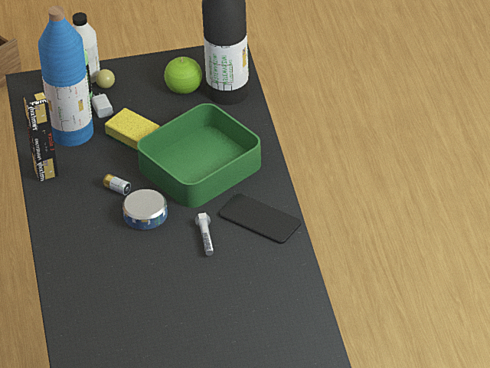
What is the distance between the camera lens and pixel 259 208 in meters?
3.395

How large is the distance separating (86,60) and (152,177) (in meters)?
0.309

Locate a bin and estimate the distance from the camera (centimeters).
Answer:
[199, 155], 352.1 centimeters

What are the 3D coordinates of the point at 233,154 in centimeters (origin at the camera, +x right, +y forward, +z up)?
(-2.4, 351.9, 5.9)

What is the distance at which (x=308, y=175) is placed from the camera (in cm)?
439.1

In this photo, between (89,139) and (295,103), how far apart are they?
1.124 metres

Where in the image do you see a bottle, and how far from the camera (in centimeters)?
(65, 80), 344.2 centimeters

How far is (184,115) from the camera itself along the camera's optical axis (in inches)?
138.77

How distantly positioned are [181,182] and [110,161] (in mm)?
210

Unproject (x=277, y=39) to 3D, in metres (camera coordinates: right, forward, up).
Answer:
(0.089, 4.795, 0.394)

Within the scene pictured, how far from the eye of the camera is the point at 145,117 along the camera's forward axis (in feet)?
11.862

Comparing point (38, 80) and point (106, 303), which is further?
point (38, 80)

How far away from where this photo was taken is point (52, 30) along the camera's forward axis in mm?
3389

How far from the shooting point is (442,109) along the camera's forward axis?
14.958 ft

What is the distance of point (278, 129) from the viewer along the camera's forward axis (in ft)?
14.831

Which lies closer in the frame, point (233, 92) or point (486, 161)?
point (233, 92)

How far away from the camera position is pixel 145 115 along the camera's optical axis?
11.880 feet

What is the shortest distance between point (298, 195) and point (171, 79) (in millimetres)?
805

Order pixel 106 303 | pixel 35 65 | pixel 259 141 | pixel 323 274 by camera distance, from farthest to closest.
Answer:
1. pixel 35 65
2. pixel 323 274
3. pixel 259 141
4. pixel 106 303
